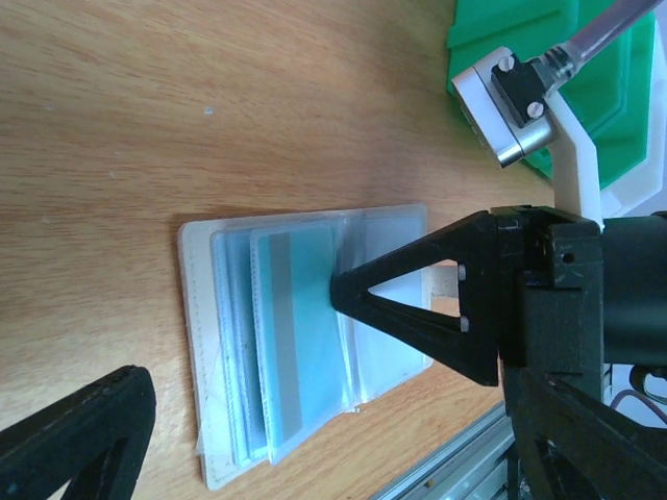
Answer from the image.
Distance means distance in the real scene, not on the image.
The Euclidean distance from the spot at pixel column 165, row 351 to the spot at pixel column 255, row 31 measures 5.2 in.
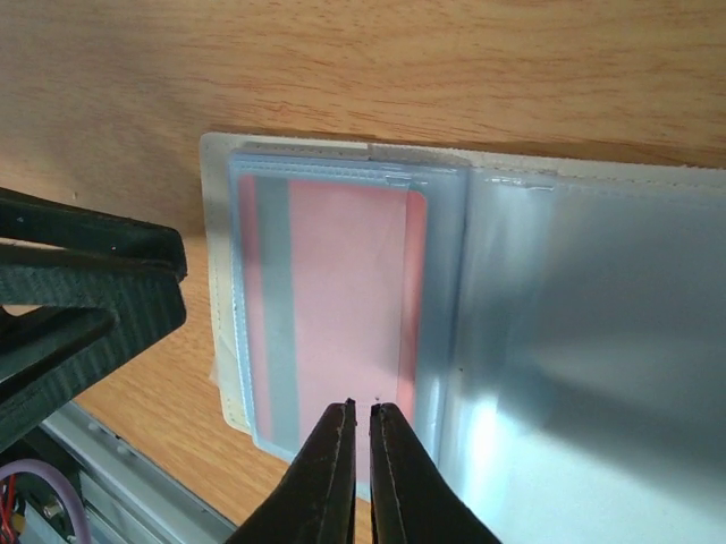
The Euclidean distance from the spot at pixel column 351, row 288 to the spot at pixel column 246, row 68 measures 2.6 in.
